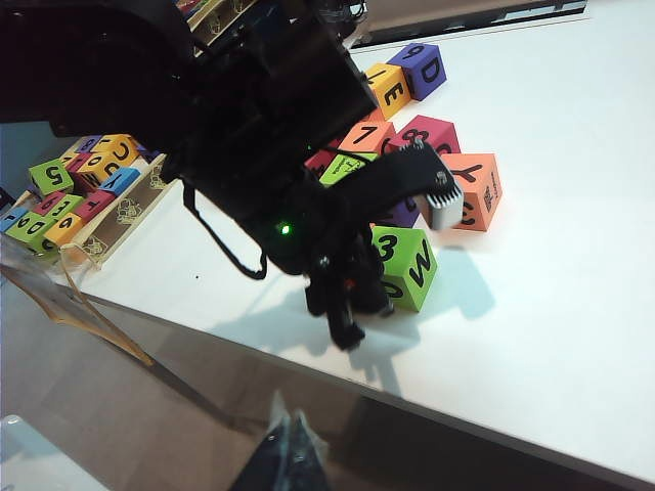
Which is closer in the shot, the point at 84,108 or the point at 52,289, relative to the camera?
the point at 84,108

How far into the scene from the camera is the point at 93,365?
64.58 inches

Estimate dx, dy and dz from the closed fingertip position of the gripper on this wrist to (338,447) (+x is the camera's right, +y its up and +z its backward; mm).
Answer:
(20, -448, -1016)

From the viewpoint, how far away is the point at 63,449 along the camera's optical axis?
56.13 inches

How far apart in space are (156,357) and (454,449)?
1.01 m

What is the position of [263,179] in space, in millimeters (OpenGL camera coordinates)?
(-38, 36, -256)

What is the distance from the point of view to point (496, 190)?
0.44 m

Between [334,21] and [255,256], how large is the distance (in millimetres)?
526

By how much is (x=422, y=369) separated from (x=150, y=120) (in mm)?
263

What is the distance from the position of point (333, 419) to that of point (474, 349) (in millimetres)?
889

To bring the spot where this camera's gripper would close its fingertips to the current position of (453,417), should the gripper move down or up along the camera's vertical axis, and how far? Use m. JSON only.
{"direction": "down", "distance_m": 0.087}

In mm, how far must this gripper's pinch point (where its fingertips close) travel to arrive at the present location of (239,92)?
179

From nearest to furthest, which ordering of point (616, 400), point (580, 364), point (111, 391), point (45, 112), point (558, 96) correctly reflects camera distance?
1. point (45, 112)
2. point (616, 400)
3. point (580, 364)
4. point (558, 96)
5. point (111, 391)

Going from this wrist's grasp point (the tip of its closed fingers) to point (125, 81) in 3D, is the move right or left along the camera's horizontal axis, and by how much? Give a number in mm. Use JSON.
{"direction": "left", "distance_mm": 85}

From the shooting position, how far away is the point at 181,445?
1.28 meters

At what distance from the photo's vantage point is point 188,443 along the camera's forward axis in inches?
50.14

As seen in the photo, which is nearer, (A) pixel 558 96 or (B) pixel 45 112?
(B) pixel 45 112

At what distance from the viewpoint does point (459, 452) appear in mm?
1004

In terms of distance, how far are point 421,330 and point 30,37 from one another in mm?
321

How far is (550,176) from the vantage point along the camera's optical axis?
17.51 inches

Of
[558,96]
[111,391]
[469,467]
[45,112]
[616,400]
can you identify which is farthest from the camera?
[111,391]

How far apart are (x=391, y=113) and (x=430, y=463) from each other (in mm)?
770

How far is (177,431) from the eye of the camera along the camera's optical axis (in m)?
1.31

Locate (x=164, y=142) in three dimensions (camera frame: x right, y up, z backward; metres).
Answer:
(-0.085, 0.051, -0.235)

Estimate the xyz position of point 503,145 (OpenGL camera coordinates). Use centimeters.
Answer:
(18.1, 10.5, -49.9)

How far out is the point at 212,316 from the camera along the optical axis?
501mm

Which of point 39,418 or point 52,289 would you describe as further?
point 39,418
